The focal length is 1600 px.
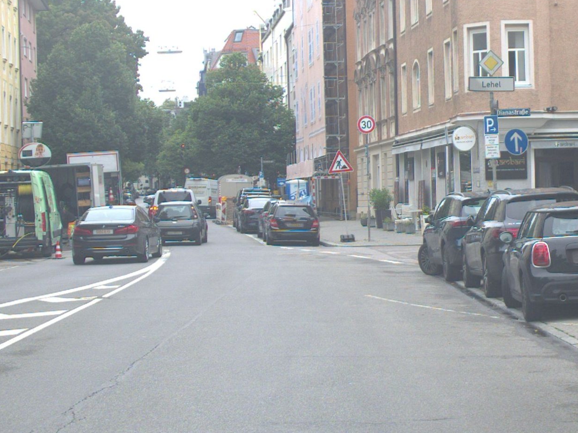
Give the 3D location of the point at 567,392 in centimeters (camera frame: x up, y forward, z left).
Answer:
(-139, 1265, -222)

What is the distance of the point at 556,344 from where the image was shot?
55.8 feet

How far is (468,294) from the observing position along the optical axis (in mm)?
26366

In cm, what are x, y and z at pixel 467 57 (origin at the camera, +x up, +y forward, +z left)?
(528, 5310, -593)

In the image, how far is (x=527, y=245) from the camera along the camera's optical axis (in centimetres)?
2123

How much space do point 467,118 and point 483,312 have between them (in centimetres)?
3495

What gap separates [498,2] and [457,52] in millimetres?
6642

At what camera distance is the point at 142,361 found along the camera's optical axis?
50.7 ft

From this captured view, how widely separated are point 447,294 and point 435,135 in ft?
122

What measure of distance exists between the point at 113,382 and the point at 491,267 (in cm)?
1267

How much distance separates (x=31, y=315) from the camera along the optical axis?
70.8 ft

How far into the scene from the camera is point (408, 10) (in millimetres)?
69466

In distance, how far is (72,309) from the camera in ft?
75.3

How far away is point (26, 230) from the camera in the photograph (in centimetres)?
4699

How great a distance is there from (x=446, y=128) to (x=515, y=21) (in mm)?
9321

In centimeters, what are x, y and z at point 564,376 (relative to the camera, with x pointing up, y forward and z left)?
(-140, 1402, -242)

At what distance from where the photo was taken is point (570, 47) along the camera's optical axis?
169 ft
